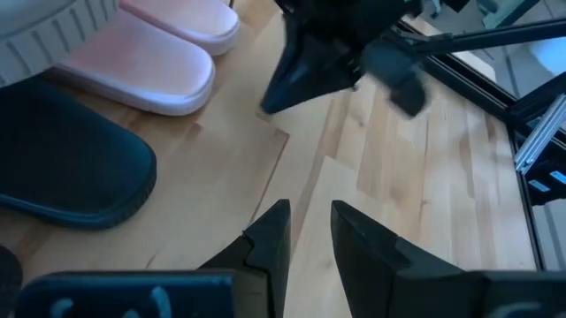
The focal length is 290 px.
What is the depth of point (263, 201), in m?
0.256
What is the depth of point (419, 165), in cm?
36.9
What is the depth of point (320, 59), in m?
0.216
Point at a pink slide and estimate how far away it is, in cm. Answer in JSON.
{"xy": [136, 65], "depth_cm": 24.0}
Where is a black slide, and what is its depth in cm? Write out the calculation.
Location: (80, 171)
Edge pixels: (51, 221), (86, 107)
Apparent span = sqrt((86 - 51)^2 + (221 - 107)^2) = 119 px
Actual span: about 8.2 cm
Depth = focal length * actual span / apparent span = 290 * 8.2 / 119 = 20.0 cm
